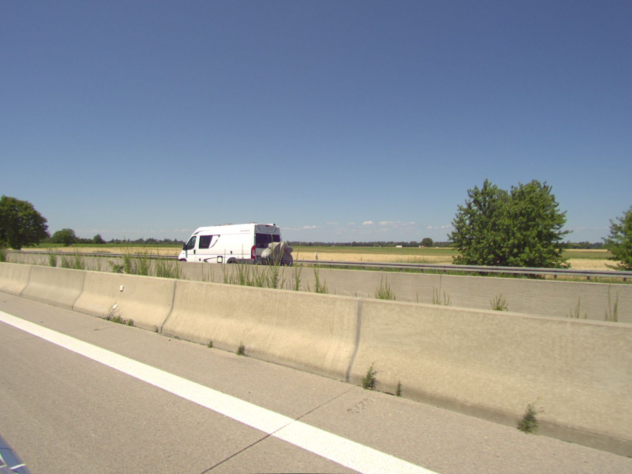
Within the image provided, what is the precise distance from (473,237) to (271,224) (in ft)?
47.7

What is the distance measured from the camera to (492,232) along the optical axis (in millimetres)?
25574

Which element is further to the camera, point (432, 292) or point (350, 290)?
point (350, 290)

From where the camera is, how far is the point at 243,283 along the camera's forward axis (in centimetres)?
846

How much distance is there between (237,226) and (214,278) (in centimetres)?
1101

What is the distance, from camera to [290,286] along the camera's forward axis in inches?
302

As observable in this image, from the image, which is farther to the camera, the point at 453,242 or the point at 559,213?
the point at 453,242

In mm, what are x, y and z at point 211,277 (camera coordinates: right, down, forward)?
(-2476, 923, 9199)

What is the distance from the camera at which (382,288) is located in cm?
611

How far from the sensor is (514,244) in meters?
24.2

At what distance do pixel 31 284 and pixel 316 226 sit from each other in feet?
34.4

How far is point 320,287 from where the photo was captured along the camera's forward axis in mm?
6968

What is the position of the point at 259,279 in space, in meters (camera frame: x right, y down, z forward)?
(-1.10, 0.79, 7.56)

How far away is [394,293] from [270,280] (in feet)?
8.60

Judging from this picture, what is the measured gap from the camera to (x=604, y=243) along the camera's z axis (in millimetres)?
22139

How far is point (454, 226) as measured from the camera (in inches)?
1042

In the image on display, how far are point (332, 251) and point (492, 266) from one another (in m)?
9.89

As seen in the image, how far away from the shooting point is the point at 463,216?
87.0 ft

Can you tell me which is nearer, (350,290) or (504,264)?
(350,290)

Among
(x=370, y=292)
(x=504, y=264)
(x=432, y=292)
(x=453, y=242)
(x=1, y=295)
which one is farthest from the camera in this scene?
(x=453, y=242)

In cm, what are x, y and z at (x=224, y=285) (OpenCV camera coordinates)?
(-203, 105, 867)

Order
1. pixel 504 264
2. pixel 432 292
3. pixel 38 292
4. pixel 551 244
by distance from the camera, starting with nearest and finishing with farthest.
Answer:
pixel 432 292 < pixel 38 292 < pixel 551 244 < pixel 504 264

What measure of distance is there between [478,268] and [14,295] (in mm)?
20563
